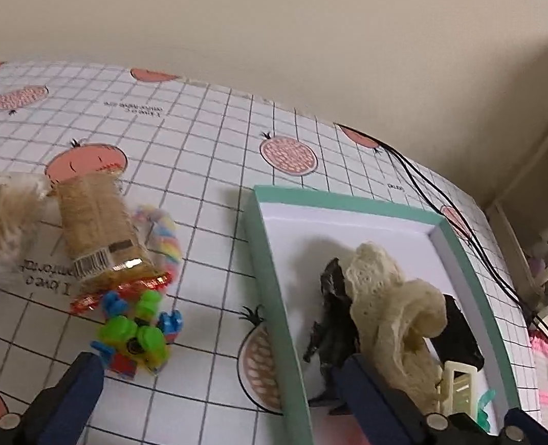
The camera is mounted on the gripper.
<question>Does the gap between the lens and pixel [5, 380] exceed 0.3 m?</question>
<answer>No</answer>
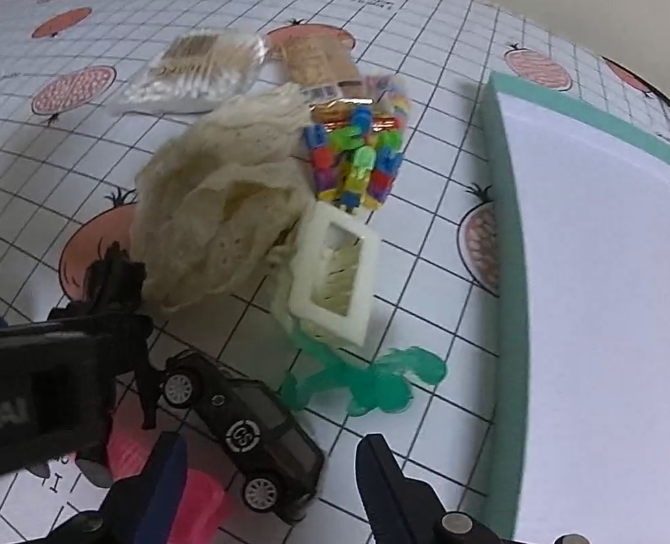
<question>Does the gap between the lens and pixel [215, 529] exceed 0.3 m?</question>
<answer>No</answer>
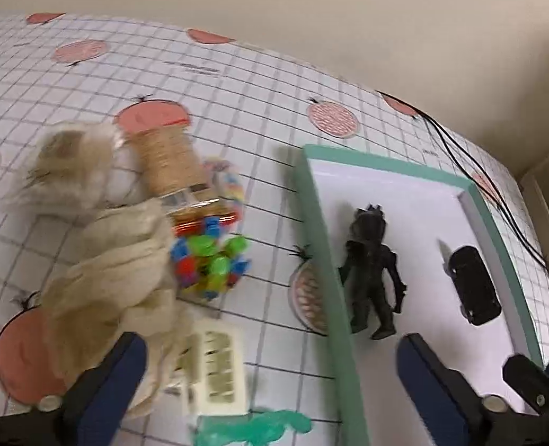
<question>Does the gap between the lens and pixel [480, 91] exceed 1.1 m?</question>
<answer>No</answer>
